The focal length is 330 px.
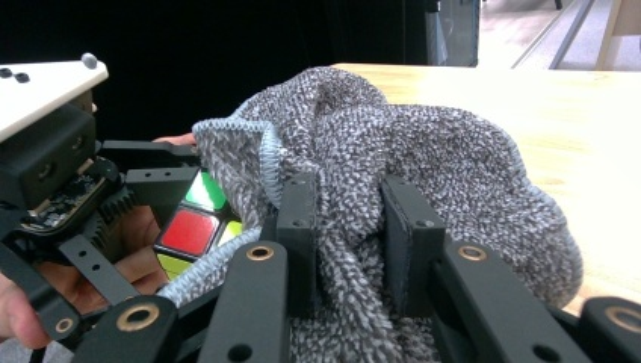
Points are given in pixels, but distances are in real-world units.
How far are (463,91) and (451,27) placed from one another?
149.7 centimetres

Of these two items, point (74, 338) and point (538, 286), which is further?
point (74, 338)

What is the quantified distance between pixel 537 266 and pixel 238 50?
3.901 ft

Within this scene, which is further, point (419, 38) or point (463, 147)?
point (419, 38)

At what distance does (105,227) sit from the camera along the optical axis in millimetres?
161

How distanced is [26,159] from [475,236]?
0.162 metres

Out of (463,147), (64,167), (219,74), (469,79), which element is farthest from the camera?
(219,74)

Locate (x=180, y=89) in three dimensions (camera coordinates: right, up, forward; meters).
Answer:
(-0.423, 0.278, 0.997)

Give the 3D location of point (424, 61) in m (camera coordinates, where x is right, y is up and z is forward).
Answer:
(0.461, 0.530, 1.447)

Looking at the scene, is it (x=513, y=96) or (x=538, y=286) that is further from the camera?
(x=513, y=96)

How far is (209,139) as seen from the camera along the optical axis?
0.125 metres

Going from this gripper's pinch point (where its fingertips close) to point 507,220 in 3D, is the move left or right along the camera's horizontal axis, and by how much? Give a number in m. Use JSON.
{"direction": "right", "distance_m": 0.048}

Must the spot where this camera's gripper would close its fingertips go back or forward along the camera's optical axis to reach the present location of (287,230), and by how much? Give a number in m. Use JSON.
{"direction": "back", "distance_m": 0.040}

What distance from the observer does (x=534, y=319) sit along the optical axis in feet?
0.172

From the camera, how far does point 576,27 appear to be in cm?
148.6

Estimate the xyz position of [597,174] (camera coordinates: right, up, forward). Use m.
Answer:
(0.241, 0.006, 0.282)

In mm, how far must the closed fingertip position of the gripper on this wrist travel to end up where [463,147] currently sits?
45

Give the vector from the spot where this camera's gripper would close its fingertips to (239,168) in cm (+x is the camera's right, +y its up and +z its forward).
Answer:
(-3.8, 1.1, 0.7)

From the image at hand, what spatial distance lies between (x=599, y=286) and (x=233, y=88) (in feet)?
3.665

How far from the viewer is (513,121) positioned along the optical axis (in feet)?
1.227

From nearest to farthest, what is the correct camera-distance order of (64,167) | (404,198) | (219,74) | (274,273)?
1. (274,273)
2. (404,198)
3. (64,167)
4. (219,74)

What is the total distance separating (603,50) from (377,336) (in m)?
1.698

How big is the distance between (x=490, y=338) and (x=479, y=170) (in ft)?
0.247

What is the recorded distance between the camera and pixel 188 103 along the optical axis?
1.025 metres

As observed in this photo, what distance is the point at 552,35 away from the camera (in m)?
2.024

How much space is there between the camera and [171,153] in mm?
185

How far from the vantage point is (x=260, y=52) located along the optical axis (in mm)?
1206
